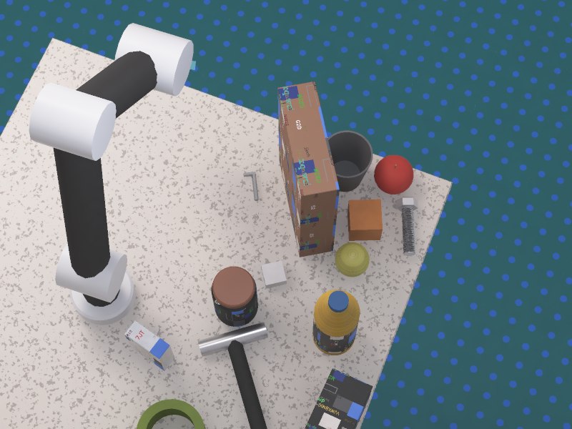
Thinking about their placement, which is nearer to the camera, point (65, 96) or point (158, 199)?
point (65, 96)

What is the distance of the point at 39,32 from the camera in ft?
10.423

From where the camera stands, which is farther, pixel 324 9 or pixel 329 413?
pixel 324 9

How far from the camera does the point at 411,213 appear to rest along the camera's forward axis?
1960 millimetres

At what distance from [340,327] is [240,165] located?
392 mm

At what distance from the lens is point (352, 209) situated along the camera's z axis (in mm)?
1929

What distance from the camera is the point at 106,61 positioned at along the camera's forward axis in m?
2.086

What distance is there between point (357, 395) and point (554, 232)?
1.331 m

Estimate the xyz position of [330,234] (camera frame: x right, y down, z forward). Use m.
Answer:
(0.071, 0.033, 1.880)

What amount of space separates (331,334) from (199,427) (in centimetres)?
25.1

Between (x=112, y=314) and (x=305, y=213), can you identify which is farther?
(x=112, y=314)

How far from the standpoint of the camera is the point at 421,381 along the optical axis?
9.304ft

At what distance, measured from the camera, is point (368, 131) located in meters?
3.070

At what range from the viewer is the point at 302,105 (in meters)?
1.749

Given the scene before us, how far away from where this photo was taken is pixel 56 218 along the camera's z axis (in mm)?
1981

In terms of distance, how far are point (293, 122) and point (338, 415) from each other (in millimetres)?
446

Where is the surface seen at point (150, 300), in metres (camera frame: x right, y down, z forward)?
(-0.222, 0.141, 1.930)
